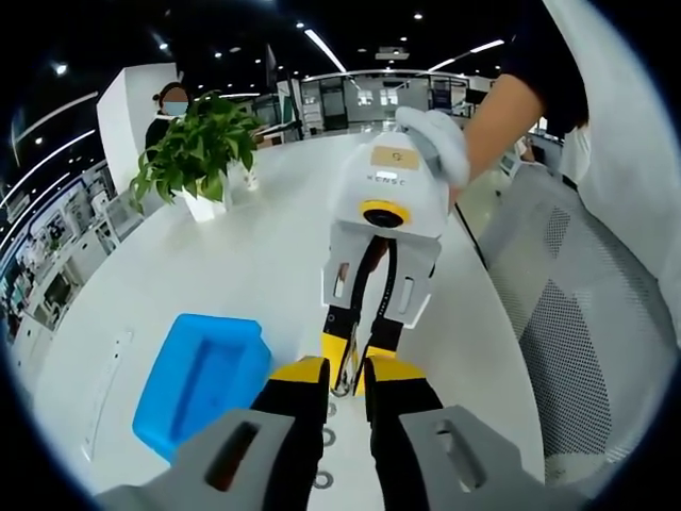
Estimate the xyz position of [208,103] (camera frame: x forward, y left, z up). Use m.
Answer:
(0.387, 0.342, 0.383)

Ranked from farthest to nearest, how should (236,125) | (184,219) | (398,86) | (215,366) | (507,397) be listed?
(398,86) → (184,219) → (236,125) → (215,366) → (507,397)

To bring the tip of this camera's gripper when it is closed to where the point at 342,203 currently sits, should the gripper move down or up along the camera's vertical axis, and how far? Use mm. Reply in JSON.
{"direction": "up", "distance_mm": 88}

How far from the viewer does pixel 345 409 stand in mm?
169

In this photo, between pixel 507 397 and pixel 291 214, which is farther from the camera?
pixel 291 214

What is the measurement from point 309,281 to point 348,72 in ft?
19.58

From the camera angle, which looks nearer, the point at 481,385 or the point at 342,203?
the point at 342,203

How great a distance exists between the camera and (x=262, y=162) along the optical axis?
1.07 m

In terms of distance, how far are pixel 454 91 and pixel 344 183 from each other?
646.4cm

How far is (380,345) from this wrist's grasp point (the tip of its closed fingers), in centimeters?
3.9

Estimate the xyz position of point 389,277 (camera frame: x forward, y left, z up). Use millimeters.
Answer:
(159, -33, -15)

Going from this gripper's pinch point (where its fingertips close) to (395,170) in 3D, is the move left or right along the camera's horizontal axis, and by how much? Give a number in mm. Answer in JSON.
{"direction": "right", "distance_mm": 21}

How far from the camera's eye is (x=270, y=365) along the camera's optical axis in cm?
21.2

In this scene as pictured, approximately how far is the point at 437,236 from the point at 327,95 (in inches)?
237.02

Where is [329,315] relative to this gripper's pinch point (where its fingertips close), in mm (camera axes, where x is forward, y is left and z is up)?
(45, 15, 16)

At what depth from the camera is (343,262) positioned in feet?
0.55

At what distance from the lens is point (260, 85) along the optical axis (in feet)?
12.75

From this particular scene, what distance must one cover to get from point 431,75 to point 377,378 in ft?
21.11

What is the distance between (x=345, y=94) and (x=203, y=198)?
563.8 centimetres

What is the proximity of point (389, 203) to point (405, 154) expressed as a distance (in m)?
0.03

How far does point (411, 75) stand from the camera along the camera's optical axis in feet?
13.41

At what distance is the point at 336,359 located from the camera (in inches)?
6.02

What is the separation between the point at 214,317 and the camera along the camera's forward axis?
0.21m

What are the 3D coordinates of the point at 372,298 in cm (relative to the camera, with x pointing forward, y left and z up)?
(27.3, -3.5, -5.2)

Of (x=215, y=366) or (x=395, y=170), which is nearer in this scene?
(x=395, y=170)

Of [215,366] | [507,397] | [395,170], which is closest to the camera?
[395,170]

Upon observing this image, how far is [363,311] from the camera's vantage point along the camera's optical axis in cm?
25.9
